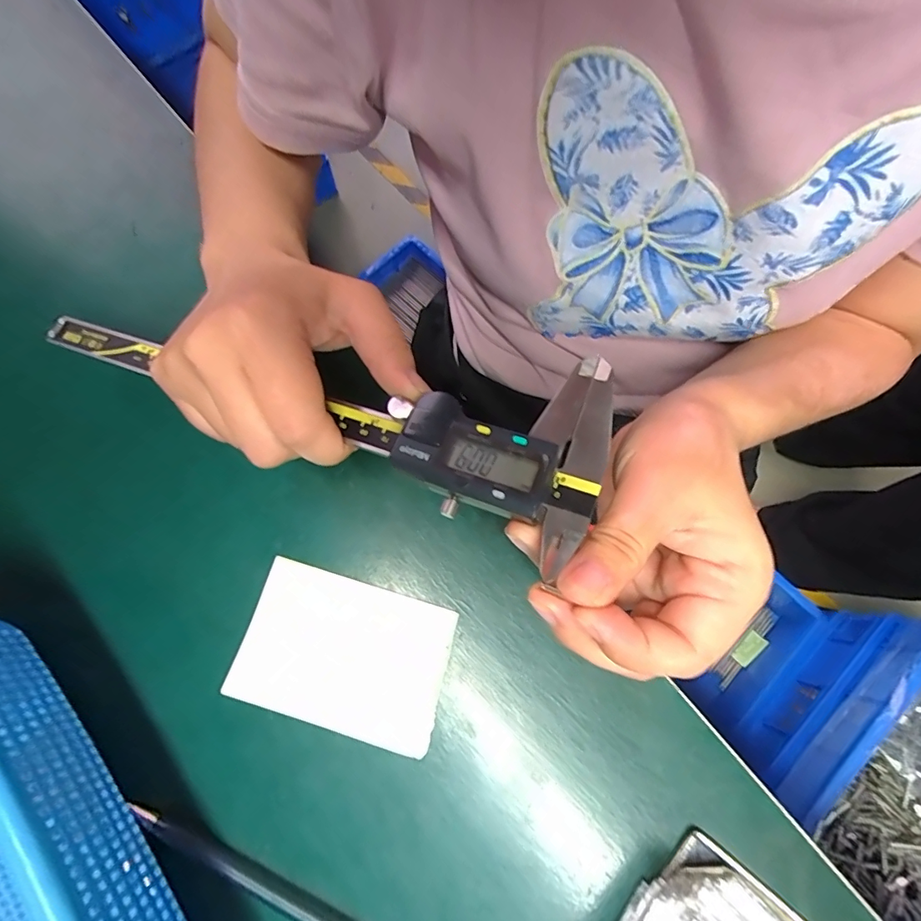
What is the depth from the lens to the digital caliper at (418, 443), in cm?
20.6
